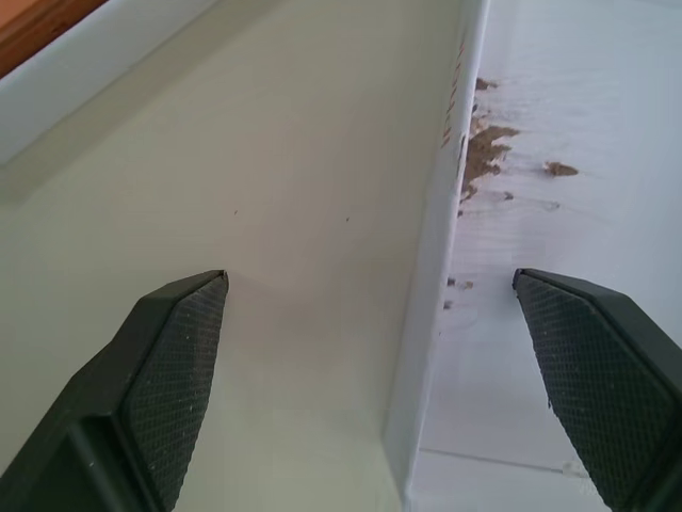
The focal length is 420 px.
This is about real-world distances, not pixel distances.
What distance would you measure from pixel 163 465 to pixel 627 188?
12.3 cm

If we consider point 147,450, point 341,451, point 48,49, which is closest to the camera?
point 147,450

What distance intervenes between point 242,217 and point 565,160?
8.5 centimetres

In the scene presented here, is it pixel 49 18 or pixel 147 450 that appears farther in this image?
pixel 49 18

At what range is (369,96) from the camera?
111 mm

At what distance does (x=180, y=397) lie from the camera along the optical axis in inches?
2.83

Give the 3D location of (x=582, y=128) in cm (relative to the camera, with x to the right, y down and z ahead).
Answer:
(6.4, -3.3, 10.8)

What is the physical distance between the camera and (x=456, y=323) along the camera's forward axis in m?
0.107

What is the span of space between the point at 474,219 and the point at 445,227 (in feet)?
0.060

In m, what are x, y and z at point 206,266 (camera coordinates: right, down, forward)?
(-0.034, 0.003, 0.109)

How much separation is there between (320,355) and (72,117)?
0.088m

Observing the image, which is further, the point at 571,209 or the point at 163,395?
the point at 571,209

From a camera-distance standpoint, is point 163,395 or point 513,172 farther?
point 513,172

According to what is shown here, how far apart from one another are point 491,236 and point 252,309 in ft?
0.211

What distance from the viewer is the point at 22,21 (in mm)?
83

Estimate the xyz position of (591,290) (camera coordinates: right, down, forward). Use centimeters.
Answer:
(4.8, 0.7, 7.8)

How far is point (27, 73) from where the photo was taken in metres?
0.085

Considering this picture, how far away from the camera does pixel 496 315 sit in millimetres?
107

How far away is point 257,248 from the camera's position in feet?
0.363

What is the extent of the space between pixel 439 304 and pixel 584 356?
0.028m

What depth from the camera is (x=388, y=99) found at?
0.365ft

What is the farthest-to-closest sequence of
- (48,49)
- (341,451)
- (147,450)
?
(341,451)
(48,49)
(147,450)

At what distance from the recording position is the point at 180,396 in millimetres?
72
